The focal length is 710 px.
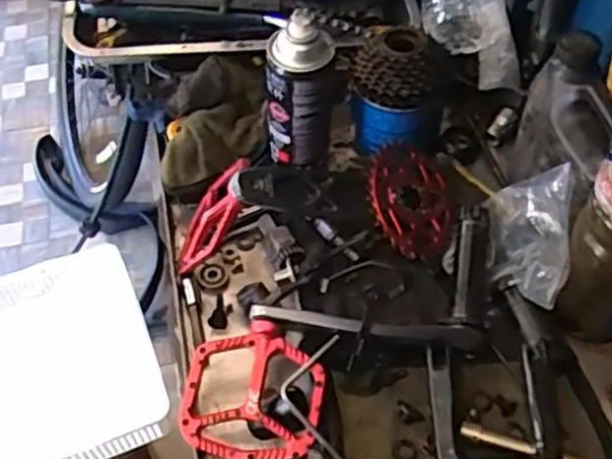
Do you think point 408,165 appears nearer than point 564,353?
No

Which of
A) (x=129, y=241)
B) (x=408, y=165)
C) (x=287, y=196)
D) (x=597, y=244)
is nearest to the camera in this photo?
(x=597, y=244)

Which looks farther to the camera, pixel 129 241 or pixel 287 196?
pixel 129 241

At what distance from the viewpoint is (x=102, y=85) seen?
1.868 m

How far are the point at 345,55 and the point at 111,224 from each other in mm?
1116

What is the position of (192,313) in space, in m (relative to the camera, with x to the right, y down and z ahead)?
(-0.109, 0.081, 0.679)

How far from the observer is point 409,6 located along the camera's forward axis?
83.0 centimetres

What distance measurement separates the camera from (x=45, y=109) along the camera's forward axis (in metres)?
2.001

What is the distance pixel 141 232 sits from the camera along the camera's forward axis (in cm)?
177.1

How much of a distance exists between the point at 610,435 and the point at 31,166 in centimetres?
169.4

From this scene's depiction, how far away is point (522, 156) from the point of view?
26.94 inches

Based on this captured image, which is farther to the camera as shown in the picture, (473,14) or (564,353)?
(473,14)

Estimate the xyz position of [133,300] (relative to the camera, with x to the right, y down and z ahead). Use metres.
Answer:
(-0.299, 0.124, 1.225)

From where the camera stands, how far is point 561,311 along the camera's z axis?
24.24 inches

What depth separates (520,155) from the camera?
2.265 feet

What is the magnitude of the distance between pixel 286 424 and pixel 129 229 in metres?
1.242

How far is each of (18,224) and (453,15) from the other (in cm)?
140.6

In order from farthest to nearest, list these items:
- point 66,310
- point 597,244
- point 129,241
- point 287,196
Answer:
point 129,241 → point 66,310 → point 287,196 → point 597,244

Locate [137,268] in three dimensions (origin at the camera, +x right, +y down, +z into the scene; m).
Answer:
(-0.411, 0.095, 1.721)

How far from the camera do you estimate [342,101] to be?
0.835 m

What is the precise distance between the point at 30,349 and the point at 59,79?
108.7 cm

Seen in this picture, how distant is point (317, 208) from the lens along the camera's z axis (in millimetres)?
666

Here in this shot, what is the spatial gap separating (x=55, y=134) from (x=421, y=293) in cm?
151.8
